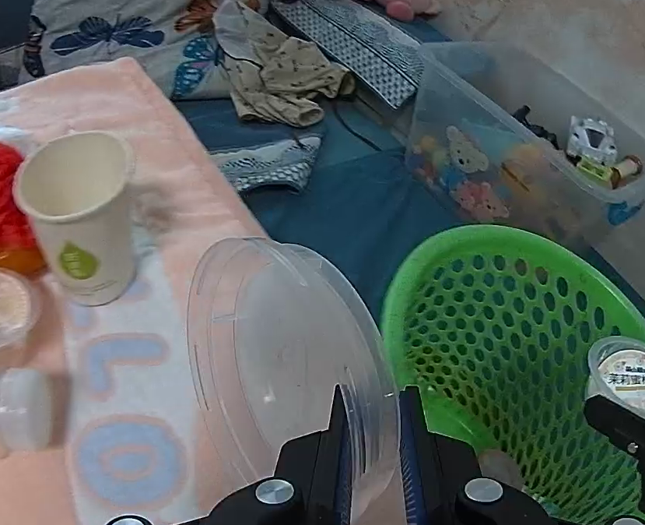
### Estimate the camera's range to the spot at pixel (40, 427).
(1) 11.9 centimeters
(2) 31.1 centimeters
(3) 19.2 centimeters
3

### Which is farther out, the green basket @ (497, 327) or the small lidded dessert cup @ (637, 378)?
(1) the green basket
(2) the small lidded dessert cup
1

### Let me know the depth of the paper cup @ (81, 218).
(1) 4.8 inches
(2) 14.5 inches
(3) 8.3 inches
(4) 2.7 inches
3

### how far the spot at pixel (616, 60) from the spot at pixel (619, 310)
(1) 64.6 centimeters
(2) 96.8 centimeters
1

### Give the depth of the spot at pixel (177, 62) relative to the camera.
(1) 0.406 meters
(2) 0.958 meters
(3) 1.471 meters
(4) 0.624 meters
2

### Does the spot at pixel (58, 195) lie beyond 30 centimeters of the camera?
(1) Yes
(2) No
2

